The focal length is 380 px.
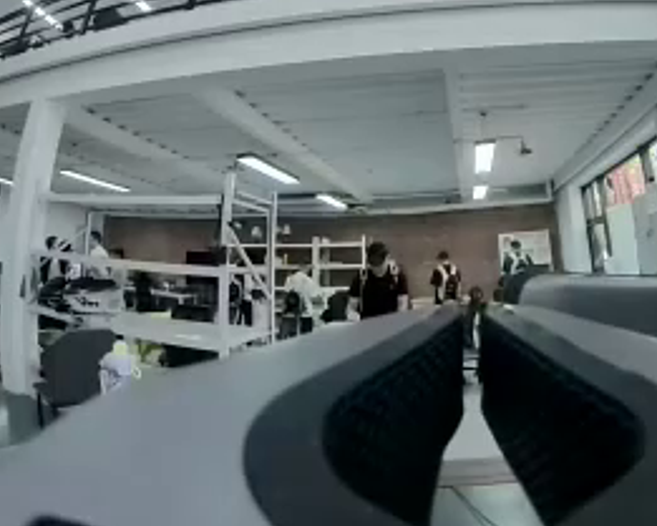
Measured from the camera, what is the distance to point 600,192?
4.735m

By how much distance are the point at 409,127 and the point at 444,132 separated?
434mm

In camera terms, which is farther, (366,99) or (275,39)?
(366,99)

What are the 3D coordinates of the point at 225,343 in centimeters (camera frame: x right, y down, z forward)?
(-59.6, 47.2, 241.6)

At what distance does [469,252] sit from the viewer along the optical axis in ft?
21.506

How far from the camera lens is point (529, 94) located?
9.186 ft

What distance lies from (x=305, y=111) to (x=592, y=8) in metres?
2.775

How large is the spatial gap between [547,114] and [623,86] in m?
0.857

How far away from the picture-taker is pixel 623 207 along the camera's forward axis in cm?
407.9

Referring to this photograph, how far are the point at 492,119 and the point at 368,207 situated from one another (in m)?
3.826

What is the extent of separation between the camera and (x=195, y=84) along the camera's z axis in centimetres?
252.4

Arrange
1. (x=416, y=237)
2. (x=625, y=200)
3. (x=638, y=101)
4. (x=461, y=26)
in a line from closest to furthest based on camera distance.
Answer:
(x=461, y=26), (x=638, y=101), (x=625, y=200), (x=416, y=237)

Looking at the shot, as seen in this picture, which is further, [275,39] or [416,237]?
[416,237]

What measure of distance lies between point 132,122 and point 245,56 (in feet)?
8.686

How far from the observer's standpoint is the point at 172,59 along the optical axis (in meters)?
2.480

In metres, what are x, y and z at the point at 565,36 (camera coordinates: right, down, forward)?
(1.277, -1.219, 1.560)

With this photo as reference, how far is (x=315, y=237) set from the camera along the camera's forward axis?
7528mm

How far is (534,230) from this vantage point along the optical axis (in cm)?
611.2

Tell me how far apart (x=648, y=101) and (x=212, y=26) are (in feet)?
12.045

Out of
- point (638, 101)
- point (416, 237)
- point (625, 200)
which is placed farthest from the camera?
point (416, 237)

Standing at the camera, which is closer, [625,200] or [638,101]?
[638,101]

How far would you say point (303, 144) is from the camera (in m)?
4.553

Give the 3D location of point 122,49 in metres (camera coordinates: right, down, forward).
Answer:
(-1.672, -1.434, 2.624)
